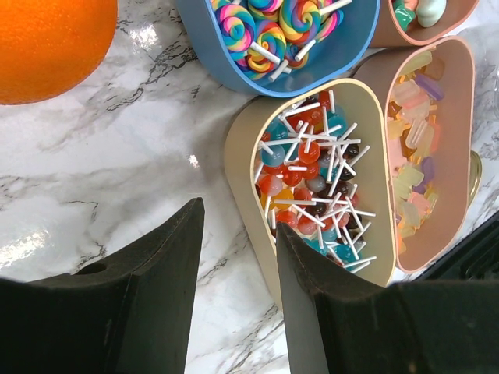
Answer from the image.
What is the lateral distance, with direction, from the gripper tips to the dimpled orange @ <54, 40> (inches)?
Left: 2.0 in
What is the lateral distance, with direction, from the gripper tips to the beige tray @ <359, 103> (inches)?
Right: 3.0 in
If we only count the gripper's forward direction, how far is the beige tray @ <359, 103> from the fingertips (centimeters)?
8.7 cm
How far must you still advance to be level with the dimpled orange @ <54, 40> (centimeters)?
0.9 cm
